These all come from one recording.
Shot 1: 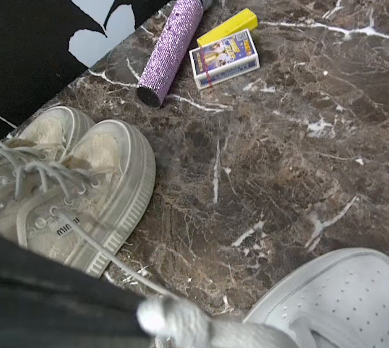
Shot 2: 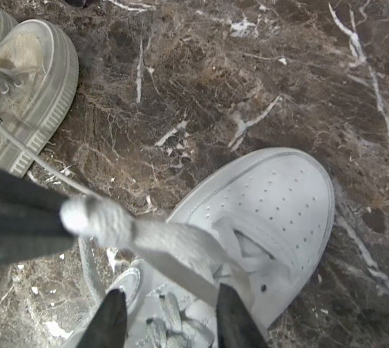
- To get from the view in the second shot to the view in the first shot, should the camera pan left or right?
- Left.
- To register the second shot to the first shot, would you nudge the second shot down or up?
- Down.
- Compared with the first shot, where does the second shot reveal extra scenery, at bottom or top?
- Bottom.
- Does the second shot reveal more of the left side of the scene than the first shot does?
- No.
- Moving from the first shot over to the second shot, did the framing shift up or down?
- Down.
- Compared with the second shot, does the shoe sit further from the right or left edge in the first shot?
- Left.
